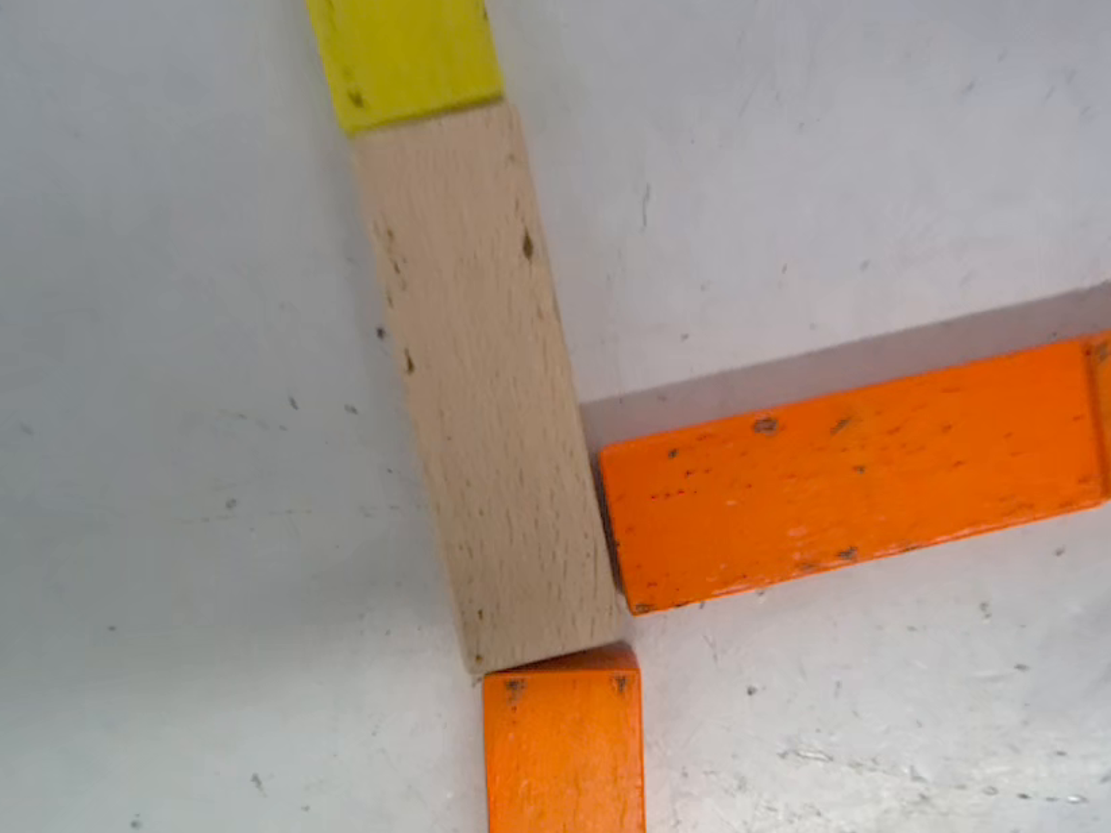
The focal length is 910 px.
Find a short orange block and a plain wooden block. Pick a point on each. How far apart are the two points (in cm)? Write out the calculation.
Short orange block: at (807, 488), depth ~ 15.8 cm
Plain wooden block: at (447, 177), depth ~ 14.6 cm
Offset in the image plane ~ 7.6 cm
Depth offset = 15.8 - 14.6 = 1.2 cm
Total distance = sqrt(offset in the image plane**2 + depth offset**2) = sqrt(7.6**2 + 1.2**2) = 7.7 cm
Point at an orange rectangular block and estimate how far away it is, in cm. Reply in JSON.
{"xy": [555, 712], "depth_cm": 15.9}
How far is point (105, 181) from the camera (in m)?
0.16
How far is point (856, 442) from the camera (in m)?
0.16
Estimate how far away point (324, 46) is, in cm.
14.4
